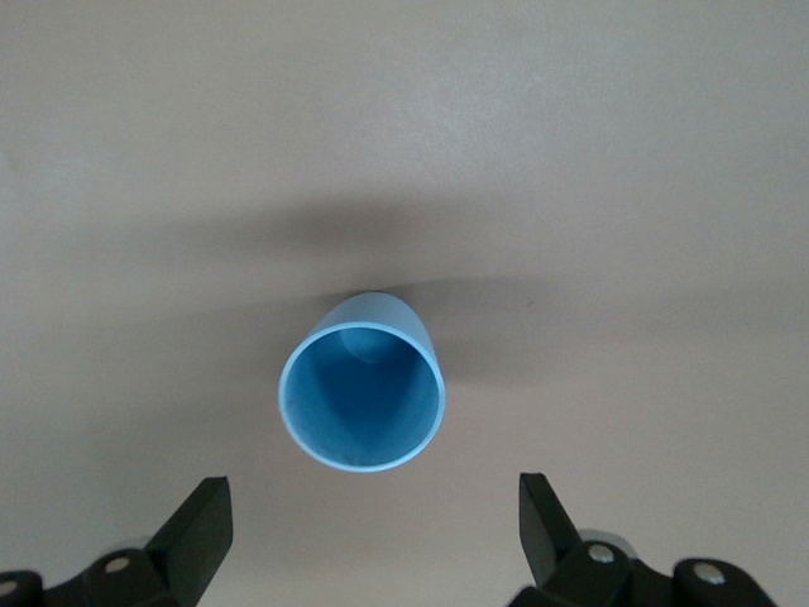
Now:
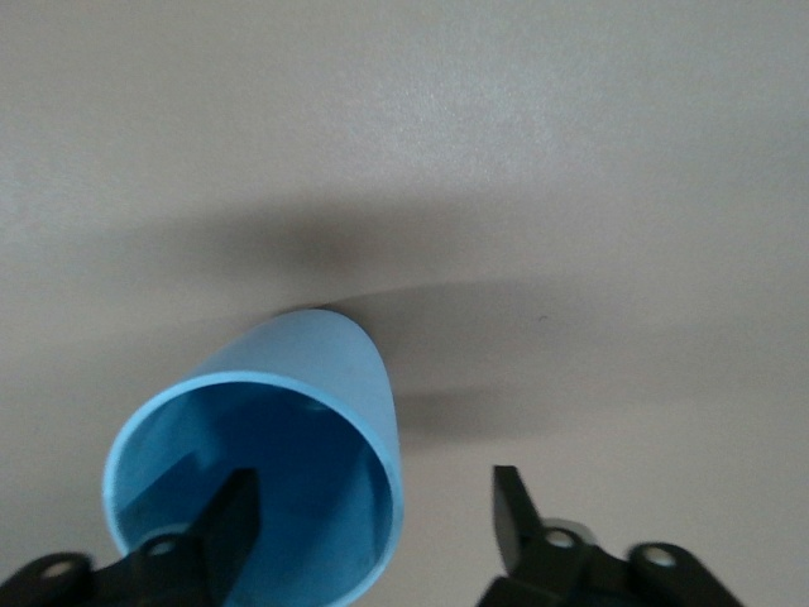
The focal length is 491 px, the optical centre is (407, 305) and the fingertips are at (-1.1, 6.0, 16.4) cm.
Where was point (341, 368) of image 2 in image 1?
[409, 322]
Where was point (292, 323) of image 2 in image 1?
[365, 299]
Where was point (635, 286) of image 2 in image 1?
[599, 280]
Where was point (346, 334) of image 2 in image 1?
[402, 306]
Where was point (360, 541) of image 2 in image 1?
[416, 427]
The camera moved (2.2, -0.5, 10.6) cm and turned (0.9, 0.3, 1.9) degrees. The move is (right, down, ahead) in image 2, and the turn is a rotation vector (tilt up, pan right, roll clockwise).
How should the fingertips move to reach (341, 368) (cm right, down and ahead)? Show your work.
Same point in image 1: (409, 322)
Lens distortion: small
Without the rotation = (409, 322) rotated by (-0.9, -0.3, -1.9) degrees = (407, 330)
Disparity in x = 407 - 341 = 66 px
Pixels from centre = 407 - 407 = 0 px
Depth = (focal length × move right - pixels from centre × move ahead) / disparity = (491 × 2.2 - 0 × 10.6) / 66 = (1080.2 - 0) / 66 = 1080.2 / 66 = 16.4 cm
Right of the camera = (x - centre x) × depth / focal length = (341 - 407) × 16.4 / 491 = -2.2 cm
Down from the camera = (y - centre y) × depth / focal length = (368 - 305) × 16.4 / 491 = 2.1 cm
Offset = (right, down, depth) - fingertips = (-2.2, 2.1, 16.4) - (-1.1, 6.0, 16.4) = (-1.1, -3.9, 0.0) cm
Between the fingers? no
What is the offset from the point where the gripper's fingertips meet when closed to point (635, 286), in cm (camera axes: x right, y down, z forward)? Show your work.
Same point in image 1: (599, 280)
Lens distortion: small
Without the rotation = (599, 280) rotated by (-0.9, -0.3, -1.9) degrees = (595, 281)
Disparity in x = 595 - 635 = -40 px
Pixels from centre = 595 - 407 = 188 px
Depth = (focal length × move right - pixels from centre × move ahead) / disparity = (491 × 2.2 - 188 × 10.6) / (-40) = (1080.2 - 1992.8) / (-40) = -912.6 / (-40) = 22.8 cm
Right of the camera = (x - centre x) × depth / focal length = (635 - 407) × 22.8 / 491 = 10.6 cm
Down from the camera = (y - centre y) × depth / focal length = (286 - 305) × 22.8 / 491 = -0.9 cm
Offset = (right, down, depth) - fingertips = (10.6, -0.9, 22.8) - (-1.1, 6.0, 16.4) = (11.7, -6.9, 6.4) cm
Between the fingers? no
